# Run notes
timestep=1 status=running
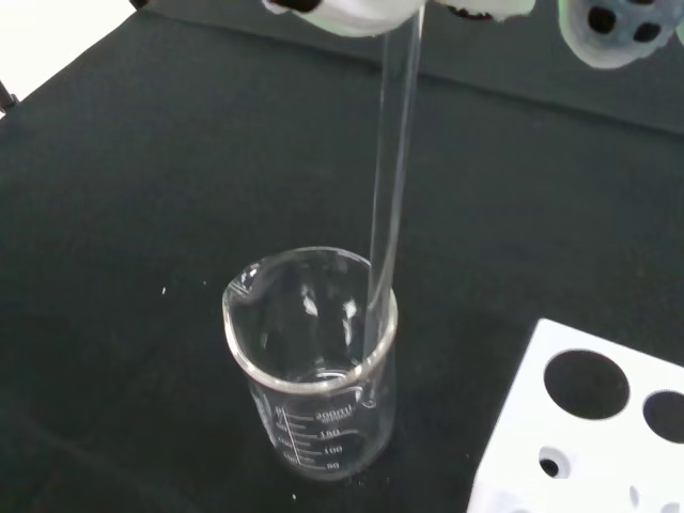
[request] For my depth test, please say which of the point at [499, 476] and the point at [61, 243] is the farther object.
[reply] point at [61, 243]
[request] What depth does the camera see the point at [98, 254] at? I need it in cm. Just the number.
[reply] 41.0
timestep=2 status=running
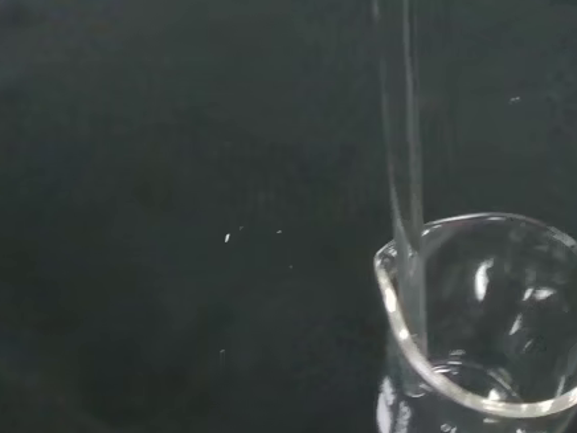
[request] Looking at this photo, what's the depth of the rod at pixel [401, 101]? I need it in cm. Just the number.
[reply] 42.1
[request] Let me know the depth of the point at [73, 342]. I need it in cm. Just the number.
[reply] 34.4
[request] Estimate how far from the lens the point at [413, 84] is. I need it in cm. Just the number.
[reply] 42.9
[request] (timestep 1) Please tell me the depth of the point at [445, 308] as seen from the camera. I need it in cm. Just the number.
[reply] 36.6
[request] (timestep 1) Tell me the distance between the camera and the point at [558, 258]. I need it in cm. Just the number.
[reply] 38.1
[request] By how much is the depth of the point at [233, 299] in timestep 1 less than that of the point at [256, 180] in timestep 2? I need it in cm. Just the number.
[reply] 12.7
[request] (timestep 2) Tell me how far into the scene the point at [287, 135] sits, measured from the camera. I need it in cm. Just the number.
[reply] 41.1
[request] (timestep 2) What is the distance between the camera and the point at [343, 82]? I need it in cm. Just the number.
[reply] 43.3
